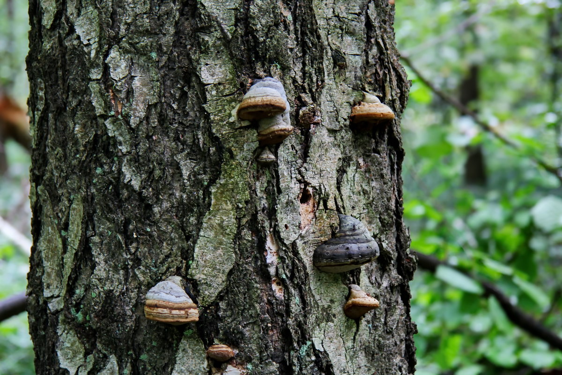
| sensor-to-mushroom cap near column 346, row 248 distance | 70.7 cm |
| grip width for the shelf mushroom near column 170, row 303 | 6.0 cm |
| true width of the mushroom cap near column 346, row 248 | 7.0 cm |
